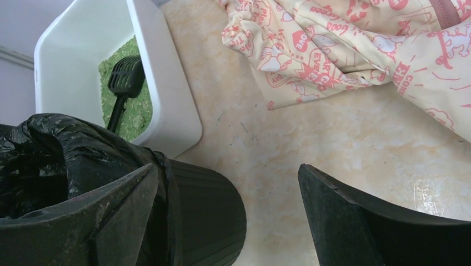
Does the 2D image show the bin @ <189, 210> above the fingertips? No
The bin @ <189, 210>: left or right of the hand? Left
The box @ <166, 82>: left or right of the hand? Left
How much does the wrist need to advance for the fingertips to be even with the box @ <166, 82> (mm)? Approx. 233 millimetres
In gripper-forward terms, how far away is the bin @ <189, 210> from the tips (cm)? Approx. 2.3 centimetres
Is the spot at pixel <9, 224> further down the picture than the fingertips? Yes
